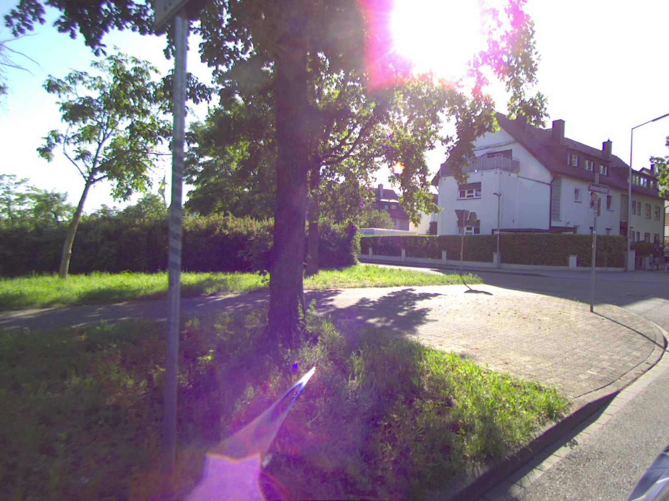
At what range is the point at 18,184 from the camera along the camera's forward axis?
75649 mm

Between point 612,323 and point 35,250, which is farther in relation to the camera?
point 35,250

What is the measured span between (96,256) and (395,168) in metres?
11.6

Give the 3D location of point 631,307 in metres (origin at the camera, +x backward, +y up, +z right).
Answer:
(-10.23, -1.36, 7.41)

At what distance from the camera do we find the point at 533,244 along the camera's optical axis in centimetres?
2471

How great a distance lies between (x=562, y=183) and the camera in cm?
3019

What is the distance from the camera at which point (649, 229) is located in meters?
40.4

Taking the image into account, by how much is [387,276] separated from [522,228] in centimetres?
1920

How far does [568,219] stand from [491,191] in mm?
6222

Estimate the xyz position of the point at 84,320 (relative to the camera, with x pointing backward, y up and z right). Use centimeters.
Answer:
(-626, -100, -372)

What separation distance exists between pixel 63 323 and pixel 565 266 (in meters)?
25.2

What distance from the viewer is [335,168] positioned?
520 inches

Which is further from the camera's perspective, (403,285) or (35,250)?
(35,250)

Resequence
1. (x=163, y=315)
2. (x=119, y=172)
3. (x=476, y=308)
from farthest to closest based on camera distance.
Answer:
(x=119, y=172), (x=476, y=308), (x=163, y=315)

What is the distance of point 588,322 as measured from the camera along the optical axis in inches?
299

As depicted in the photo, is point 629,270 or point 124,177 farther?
point 629,270

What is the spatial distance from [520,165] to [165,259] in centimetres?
2578

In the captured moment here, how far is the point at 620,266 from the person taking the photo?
2445 centimetres

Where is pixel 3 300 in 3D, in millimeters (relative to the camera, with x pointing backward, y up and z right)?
(-7214, -830, -5662)

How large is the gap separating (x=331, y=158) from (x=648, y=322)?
9693 millimetres

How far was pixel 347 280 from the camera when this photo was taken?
12.8 meters

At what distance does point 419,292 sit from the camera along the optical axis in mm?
11146

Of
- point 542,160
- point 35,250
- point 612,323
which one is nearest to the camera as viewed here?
point 612,323
